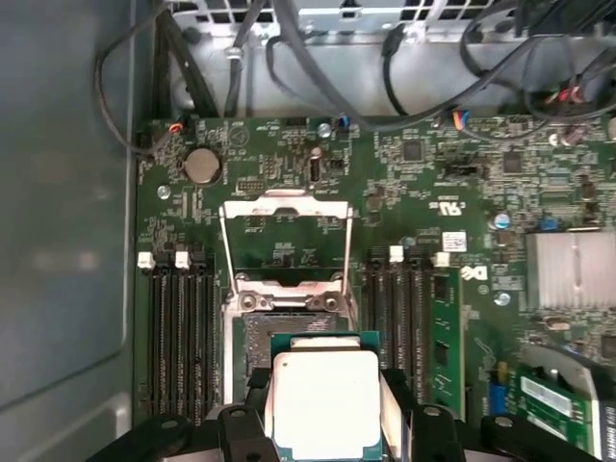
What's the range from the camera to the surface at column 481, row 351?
214 mm
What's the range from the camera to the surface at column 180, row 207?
223 mm
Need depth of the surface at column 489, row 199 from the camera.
220 mm
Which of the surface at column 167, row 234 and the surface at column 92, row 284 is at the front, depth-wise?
the surface at column 92, row 284
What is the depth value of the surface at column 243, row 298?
213 mm
